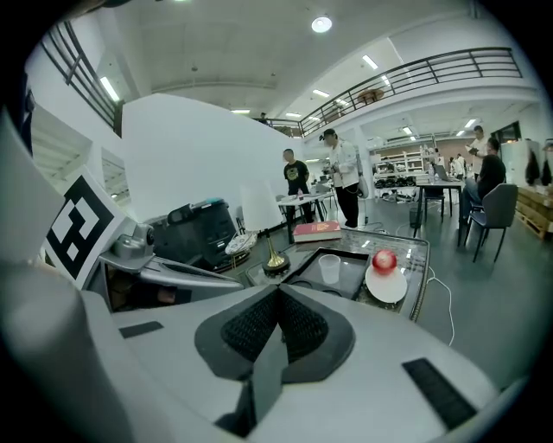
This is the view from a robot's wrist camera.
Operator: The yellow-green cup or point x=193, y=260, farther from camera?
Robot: can't see any yellow-green cup
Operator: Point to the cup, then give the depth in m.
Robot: x=328, y=269, 0.37 m
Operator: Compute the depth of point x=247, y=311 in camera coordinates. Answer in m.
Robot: 0.07
